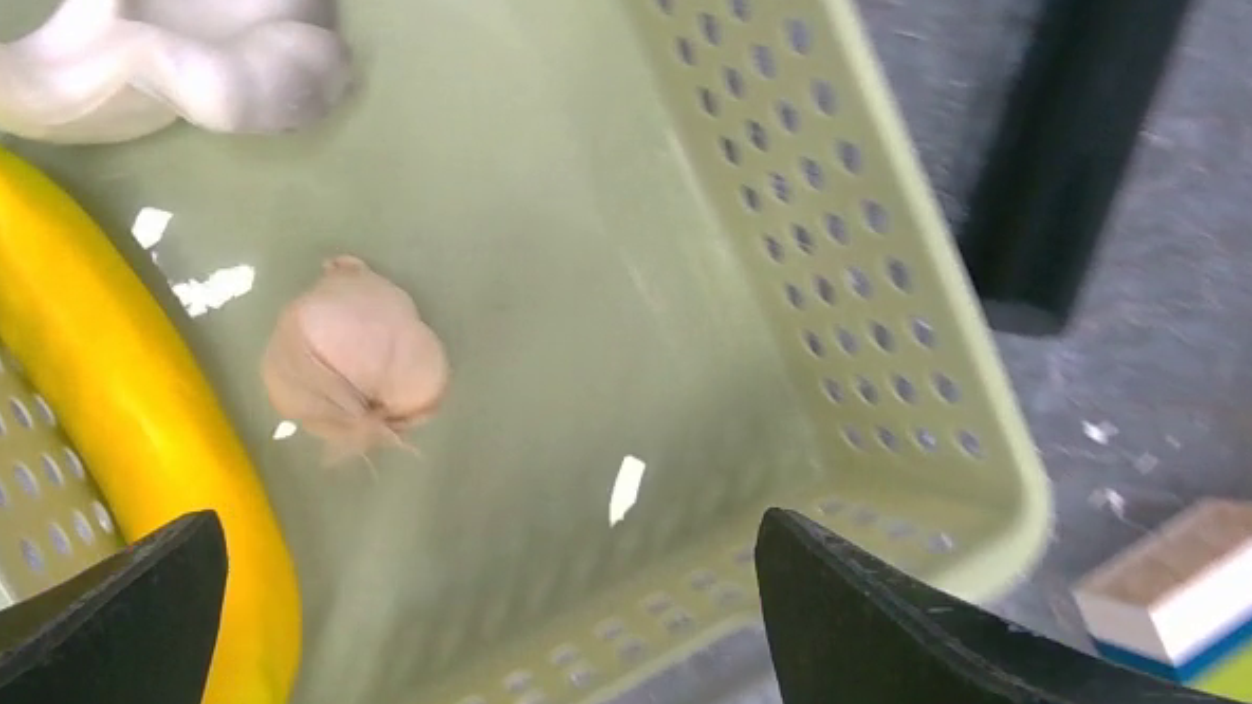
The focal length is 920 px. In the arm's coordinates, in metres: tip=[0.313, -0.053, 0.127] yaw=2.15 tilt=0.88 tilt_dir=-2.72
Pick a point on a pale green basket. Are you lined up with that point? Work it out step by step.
Pale green basket: pixel (616, 163)
Going straight down, the gripper lands at: (420, 481)
Gap right in the picture ≈ 0.058 m
Gap up in the picture ≈ 0.092 m
Picture right, in the arm's axes = (cos(yaw), sin(yaw)) = (cos(2.15), sin(2.15)) = (-0.547, 0.837)
Picture up, in the arm's axes = (-sin(yaw), cos(yaw)) = (-0.837, -0.547)
Move = gap right × picture right + gap up × picture up = 0.058 × (-0.547, 0.837) + 0.092 × (-0.837, -0.547) = (-0.109, -0.002) m
New position = tip + move = (0.313, -0.053) + (-0.109, -0.002) = (0.204, -0.055) m
Length of the move = √((-0.109)² + (-0.002)²) = 0.109 m
Lined up (within 0.02 m)? 0.109 ≥ 0.02, so no
